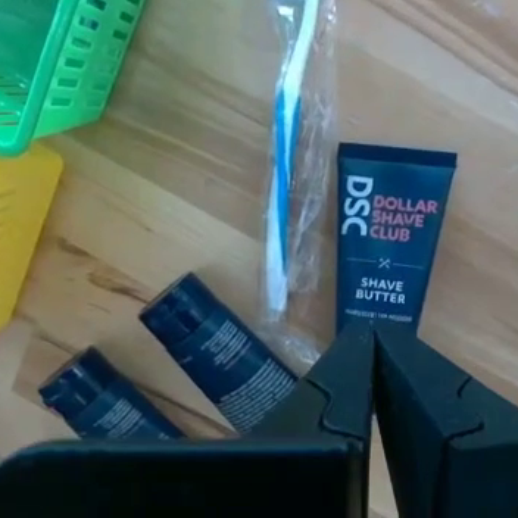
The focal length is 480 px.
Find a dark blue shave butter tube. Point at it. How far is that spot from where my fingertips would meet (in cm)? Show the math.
Where the fingertips would meet: at (378, 334), depth ≈ 10.9 cm
Dark blue shave butter tube: at (215, 348), depth ≈ 19.0 cm
Forward = object depth - fingertip depth = 19.0 - 10.9 = 8.1 cm
Right of the fingertips ≈ -5.7 cm
Down from the fingertips ≈ 1.9 cm
Distance = sqrt(forward^2 + right^2 + down^2) = sqrt(8.1^2 + (-5.7)^2 + 1.9^2) = 10.1 cm
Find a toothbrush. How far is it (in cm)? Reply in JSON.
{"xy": [287, 103], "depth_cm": 19.0}
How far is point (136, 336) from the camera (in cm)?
22.3
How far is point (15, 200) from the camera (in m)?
0.18
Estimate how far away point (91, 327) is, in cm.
22.5
